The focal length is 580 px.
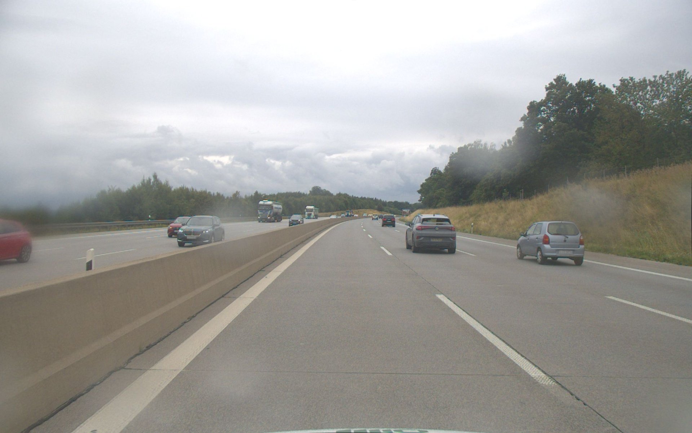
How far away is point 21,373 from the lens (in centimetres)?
408

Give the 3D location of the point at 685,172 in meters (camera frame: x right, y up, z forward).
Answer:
(19.72, 2.26, 34.40)

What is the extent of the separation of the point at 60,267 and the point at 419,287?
13.0 m

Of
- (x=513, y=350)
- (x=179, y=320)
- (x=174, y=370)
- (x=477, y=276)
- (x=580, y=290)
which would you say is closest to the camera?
(x=174, y=370)

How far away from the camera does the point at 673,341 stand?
746 centimetres

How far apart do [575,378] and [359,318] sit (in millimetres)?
3679

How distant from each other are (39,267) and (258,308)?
13.0 m

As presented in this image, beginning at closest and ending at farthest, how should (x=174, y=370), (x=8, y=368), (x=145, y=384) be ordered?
1. (x=8, y=368)
2. (x=145, y=384)
3. (x=174, y=370)

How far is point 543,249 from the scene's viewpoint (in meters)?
19.9

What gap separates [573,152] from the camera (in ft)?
244

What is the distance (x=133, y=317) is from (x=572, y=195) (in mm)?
50652

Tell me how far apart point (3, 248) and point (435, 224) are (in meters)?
15.2

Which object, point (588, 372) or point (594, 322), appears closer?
point (588, 372)

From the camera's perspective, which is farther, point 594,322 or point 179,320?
point 594,322

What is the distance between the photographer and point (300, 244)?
29.1m

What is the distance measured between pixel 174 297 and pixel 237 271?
14.8 feet

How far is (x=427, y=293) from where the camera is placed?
11.8 metres

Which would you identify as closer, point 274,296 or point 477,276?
point 274,296

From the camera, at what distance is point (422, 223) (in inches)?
907

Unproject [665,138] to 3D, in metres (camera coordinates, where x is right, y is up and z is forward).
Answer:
(33.69, 7.59, 62.49)

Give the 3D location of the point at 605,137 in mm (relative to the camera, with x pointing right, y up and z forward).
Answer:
(30141, 8504, 69063)

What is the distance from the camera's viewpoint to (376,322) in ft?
27.6

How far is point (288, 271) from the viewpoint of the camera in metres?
15.5
